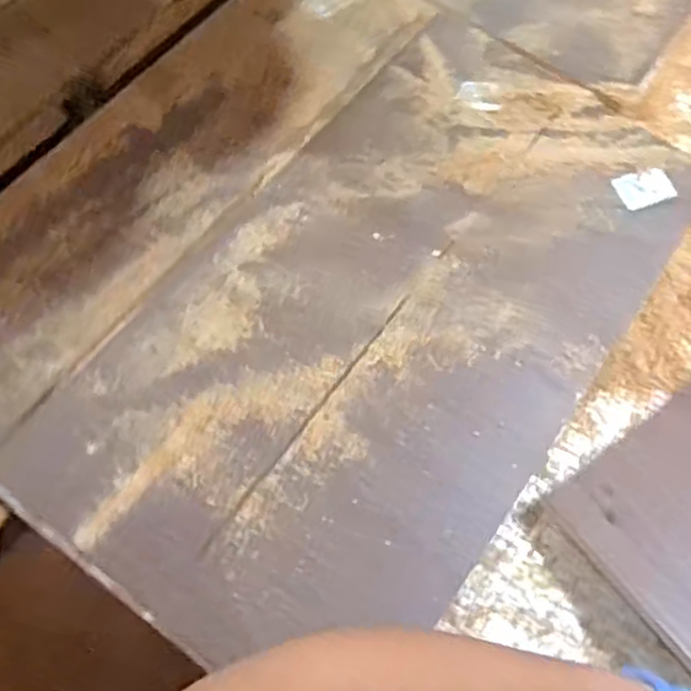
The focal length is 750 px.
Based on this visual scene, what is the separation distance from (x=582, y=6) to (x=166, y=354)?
2.132 ft

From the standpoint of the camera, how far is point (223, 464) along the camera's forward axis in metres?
0.678

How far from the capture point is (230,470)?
0.676 meters

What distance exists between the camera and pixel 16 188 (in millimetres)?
815

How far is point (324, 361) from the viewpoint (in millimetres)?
711

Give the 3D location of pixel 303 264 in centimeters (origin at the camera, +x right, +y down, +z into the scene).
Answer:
(-4.1, -8.2, 75.0)

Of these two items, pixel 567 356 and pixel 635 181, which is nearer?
pixel 567 356

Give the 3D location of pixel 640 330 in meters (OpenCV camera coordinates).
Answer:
(0.297, -0.015, 0.731)

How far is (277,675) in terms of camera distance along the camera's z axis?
374mm

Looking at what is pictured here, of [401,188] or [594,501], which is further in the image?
[401,188]

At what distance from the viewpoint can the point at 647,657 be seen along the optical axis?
62.9 centimetres

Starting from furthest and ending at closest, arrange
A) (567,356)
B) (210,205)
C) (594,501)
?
(210,205), (567,356), (594,501)

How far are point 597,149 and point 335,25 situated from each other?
347 mm

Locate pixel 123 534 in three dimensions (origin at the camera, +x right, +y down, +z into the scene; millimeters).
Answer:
(-189, 162, 663)

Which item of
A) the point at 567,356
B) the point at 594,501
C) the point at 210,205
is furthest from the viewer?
the point at 210,205

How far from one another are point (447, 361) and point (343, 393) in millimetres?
104

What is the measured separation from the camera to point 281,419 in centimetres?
69.2

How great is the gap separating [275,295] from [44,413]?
236 millimetres

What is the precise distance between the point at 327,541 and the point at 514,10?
667mm

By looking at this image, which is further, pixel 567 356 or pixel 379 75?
pixel 379 75

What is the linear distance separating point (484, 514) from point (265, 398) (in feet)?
0.736

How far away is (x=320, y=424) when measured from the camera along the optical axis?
0.690 meters

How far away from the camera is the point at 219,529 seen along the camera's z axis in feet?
2.156
